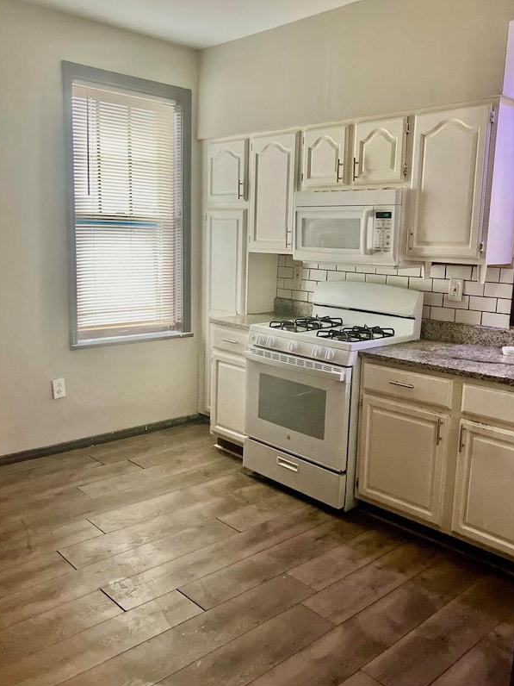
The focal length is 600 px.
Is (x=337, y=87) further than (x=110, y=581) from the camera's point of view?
Yes

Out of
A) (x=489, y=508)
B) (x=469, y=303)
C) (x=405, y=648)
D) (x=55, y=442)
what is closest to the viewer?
(x=405, y=648)

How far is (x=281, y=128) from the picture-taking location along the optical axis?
3.62 m

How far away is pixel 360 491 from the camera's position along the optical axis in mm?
3096

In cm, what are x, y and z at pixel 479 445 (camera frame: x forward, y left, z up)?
(260, -95, -44)

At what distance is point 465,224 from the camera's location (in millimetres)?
2811

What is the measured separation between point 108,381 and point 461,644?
263cm

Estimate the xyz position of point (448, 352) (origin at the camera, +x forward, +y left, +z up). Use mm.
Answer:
(2961, -940, -44)

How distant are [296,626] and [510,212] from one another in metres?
2.08

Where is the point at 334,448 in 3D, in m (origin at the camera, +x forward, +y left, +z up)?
(3.06, -0.39, -0.53)

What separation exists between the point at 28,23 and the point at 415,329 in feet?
8.95

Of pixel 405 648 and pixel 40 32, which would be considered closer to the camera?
pixel 405 648

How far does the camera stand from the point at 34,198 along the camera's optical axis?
3506 millimetres

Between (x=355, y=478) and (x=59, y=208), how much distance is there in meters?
2.31

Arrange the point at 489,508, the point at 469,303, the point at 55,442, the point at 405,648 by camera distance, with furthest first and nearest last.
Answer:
the point at 55,442, the point at 469,303, the point at 489,508, the point at 405,648

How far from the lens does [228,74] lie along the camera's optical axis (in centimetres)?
395

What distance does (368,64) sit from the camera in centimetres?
316

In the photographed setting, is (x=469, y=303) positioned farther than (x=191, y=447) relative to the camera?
No

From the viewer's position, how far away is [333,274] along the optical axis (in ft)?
12.6

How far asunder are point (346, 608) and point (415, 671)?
38cm

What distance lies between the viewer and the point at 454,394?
267cm

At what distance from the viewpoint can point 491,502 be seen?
258 cm

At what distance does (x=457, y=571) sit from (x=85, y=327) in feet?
8.41
